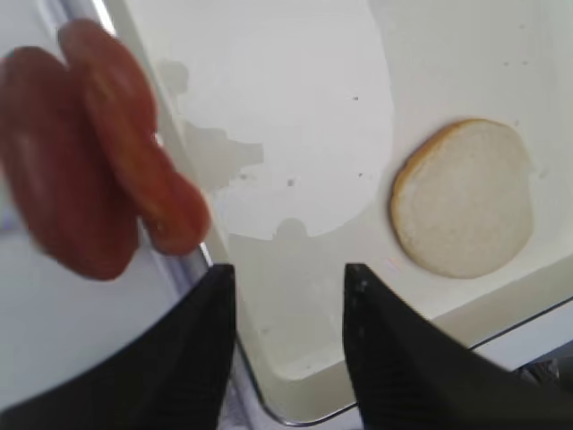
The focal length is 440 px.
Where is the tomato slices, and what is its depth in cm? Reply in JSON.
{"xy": [90, 161], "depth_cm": 14.7}
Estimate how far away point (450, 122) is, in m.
0.242
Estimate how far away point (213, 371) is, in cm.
9.2
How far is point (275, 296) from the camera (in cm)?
23.8
